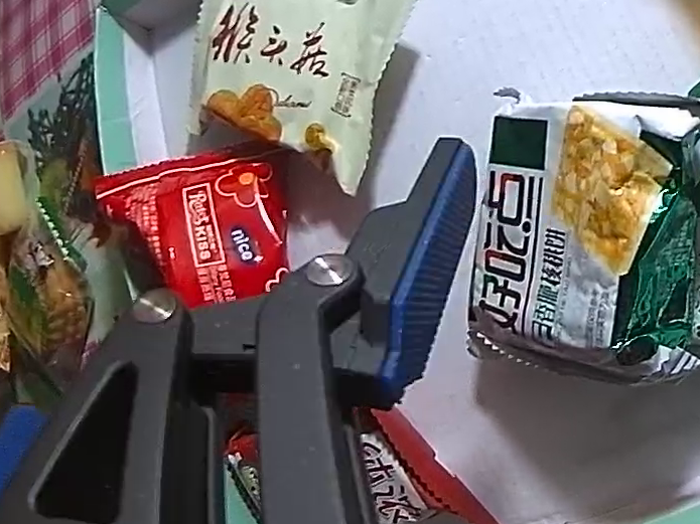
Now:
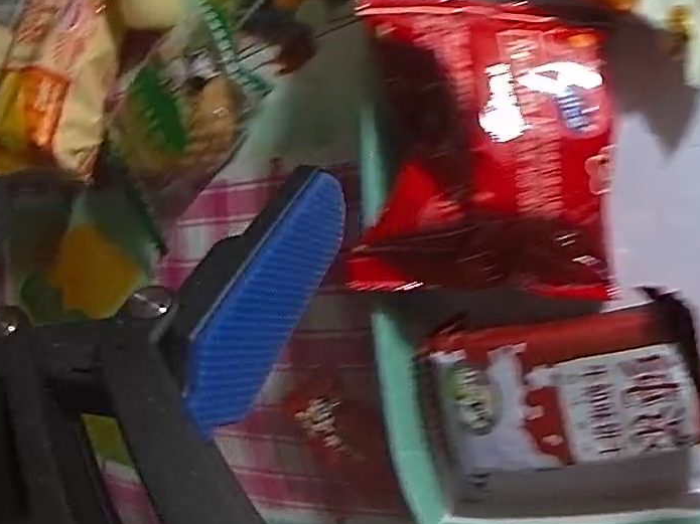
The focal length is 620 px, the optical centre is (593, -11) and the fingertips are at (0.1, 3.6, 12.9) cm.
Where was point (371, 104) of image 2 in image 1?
[127, 267]
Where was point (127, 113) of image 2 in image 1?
[12, 307]
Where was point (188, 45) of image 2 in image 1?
[32, 240]
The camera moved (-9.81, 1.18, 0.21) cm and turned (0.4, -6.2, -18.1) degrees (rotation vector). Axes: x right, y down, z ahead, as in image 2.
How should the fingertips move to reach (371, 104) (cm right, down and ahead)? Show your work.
Match in image 1: (127, 267)
Lens distortion: too large to triangulate
Depth ~ 16.1 cm
Right of the camera ~ -6.1 cm
Down from the camera ~ 3.2 cm
From the fingertips = (right, down, depth) - fingertips = (-6.1, 3.2, 16.1) - (0.1, 3.6, 12.9) = (-6.2, -0.4, 3.2) cm
Between the fingers? no
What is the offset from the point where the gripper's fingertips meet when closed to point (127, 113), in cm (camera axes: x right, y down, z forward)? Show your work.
Match in image 1: (12, 307)
Lens distortion: too large to triangulate
Depth ~ 17.6 cm
Right of the camera ~ -17.1 cm
Down from the camera ~ 4.5 cm
From the fingertips = (right, down, depth) - fingertips = (-17.1, 4.5, 17.6) - (0.1, 3.6, 12.9) = (-17.2, 0.9, 4.7) cm
Between the fingers? no
